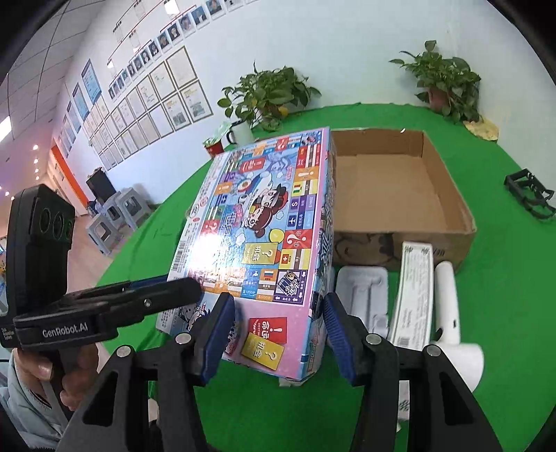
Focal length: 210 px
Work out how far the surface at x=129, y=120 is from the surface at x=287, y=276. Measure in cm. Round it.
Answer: About 269 centimeters.
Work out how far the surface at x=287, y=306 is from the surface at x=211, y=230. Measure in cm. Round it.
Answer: About 9 centimeters.
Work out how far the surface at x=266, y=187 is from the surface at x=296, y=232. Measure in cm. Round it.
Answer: About 5 centimeters.
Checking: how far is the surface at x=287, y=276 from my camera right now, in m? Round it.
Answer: About 0.12 meters.
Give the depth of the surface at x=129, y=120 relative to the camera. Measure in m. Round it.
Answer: About 1.68 meters.
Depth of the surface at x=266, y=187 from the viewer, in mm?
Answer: About 156 millimeters.
